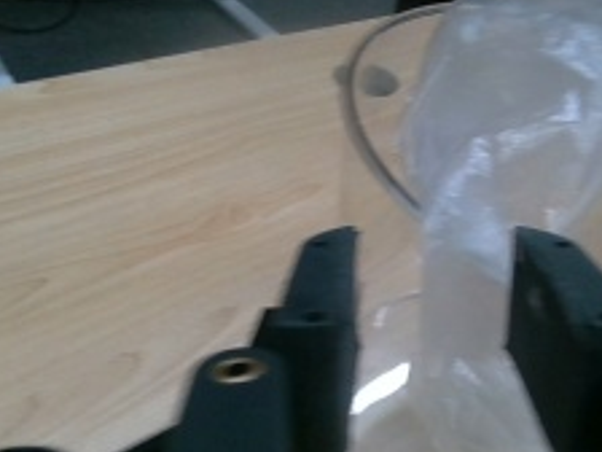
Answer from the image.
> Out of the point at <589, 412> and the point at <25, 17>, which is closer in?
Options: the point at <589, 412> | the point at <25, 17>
the point at <589, 412>
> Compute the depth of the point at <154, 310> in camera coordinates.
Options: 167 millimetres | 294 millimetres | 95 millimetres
294 millimetres
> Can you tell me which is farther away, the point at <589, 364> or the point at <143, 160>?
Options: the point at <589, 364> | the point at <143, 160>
the point at <143, 160>
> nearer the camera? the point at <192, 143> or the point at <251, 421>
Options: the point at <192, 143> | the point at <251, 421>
the point at <251, 421>
